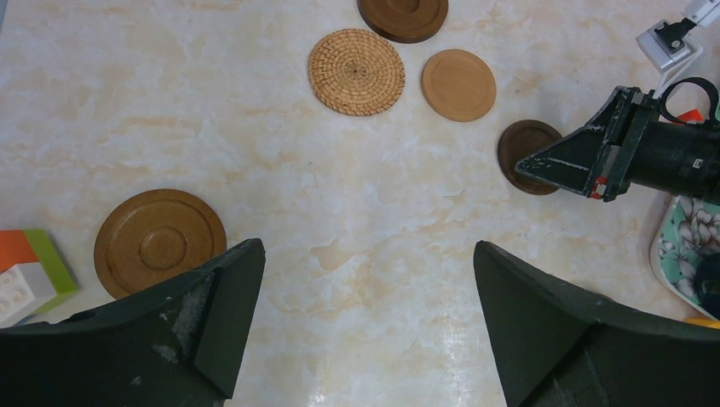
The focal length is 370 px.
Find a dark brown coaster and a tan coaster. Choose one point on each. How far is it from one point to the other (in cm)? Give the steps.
Dark brown coaster: at (406, 20), depth ~ 42.5 cm
Tan coaster: at (458, 80), depth ~ 42.1 cm
Offset in the image plane ~ 9.3 cm
Depth offset = 42.5 - 42.1 = 0.4 cm
Straight-line distance = sqrt(offset in the image plane**2 + depth offset**2) = sqrt(9.3**2 + 0.4**2) = 9.3 cm
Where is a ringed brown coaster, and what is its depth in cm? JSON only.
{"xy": [160, 235], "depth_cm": 33.1}
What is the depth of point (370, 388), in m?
0.337
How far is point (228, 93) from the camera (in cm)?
38.0
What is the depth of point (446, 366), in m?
0.353
